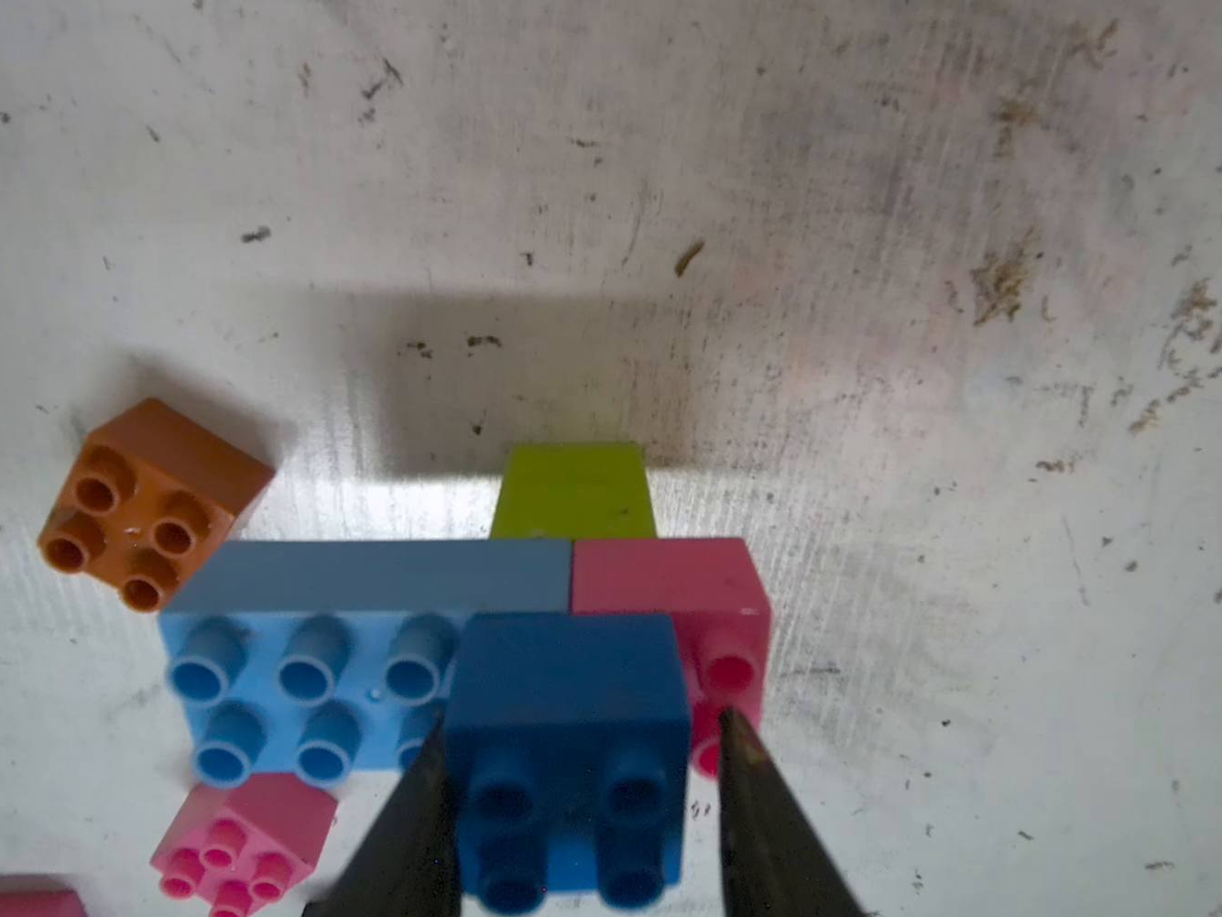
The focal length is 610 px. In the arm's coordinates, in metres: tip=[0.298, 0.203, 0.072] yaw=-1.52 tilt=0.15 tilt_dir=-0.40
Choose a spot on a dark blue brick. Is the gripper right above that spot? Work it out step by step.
Dark blue brick: at (567, 744)
Where the gripper would land: (597, 755)
Error right in the picture ≈ -0.005 m
Error up in the picture ≈ 0.016 m
Picture right, in the arm's axes = (cos(yaw), sin(yaw)) = (cos(-1.52), sin(-1.52)) = (0.051, -0.999)
Picture up, in the arm's axes = (-sin(yaw), cos(yaw)) = (0.999, 0.051)
Move = error right · picture right + error up · picture up = -0.005 · (0.051, -0.999) + 0.016 · (0.999, 0.051) = (0.016, 0.006) m
Target = tip + move = (0.298, 0.203) + (0.016, 0.006) = (0.314, 0.209) m
Distance to move = √(0.016² + 0.006²) = 0.017 m
Lined up (within 0.02 m)? 0.017 < 0.02, so yes
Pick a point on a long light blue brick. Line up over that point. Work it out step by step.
Long light blue brick: at (307, 686)
Where the gripper would land: (597, 755)
Error right in the picture ≈ -0.046 m
Error up in the picture ≈ 0.009 m
Picture right, in the arm's axes = (cos(yaw), sin(yaw)) = (cos(-1.52), sin(-1.52)) = (0.051, -0.999)
Picture up, in the arm's axes = (-sin(yaw), cos(yaw)) = (0.999, 0.051)
Move = error right · picture right + error up · picture up = -0.046 · (0.051, -0.999) + 0.009 · (0.999, 0.051) = (0.007, 0.046) m
Target = tip + move = (0.298, 0.203) + (0.007, 0.046) = (0.305, 0.249) m
Distance to move = √(0.007² + 0.046²) = 0.047 m
Lined up already (within 0.02 m)? 0.047 ≥ 0.02, so no
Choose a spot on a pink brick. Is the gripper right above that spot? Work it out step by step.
Pink brick: at (669, 578)
Where the gripper would land: (597, 755)
Error right in the picture ≈ 0.012 m
Error up in the picture ≈ 0.022 m
Picture right, in the arm's axes = (cos(yaw), sin(yaw)) = (cos(-1.52), sin(-1.52)) = (0.051, -0.999)
Picture up, in the arm's axes = (-sin(yaw), cos(yaw)) = (0.999, 0.051)
Move = error right · picture right + error up · picture up = 0.012 · (0.051, -0.999) + 0.022 · (0.999, 0.051) = (0.023, -0.011) m
Target = tip + move = (0.298, 0.203) + (0.023, -0.011) = (0.321, 0.192) m
Distance to move = √(0.023² + (-0.011)²) = 0.025 m
Lined up (within 0.02 m)? 0.025 ≥ 0.02, so no
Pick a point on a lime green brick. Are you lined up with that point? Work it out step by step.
Lime green brick: at (573, 493)
Where the gripper would land: (597, 755)
Error right in the picture ≈ -0.003 m
Error up in the picture ≈ 0.020 m
Picture right, in the arm's axes = (cos(yaw), sin(yaw)) = (cos(-1.52), sin(-1.52)) = (0.051, -0.999)
Picture up, in the arm's axes = (-sin(yaw), cos(yaw)) = (0.999, 0.051)
Move = error right · picture right + error up · picture up = -0.003 · (0.051, -0.999) + 0.020 · (0.999, 0.051) = (0.020, 0.004) m
Target = tip + move = (0.298, 0.203) + (0.020, 0.004) = (0.318, 0.207) m
Distance to move = √(0.020² + 0.004²) = 0.02040 m
Lined up (within 0.02 m)? 0.02040 ≥ 0.02, so no
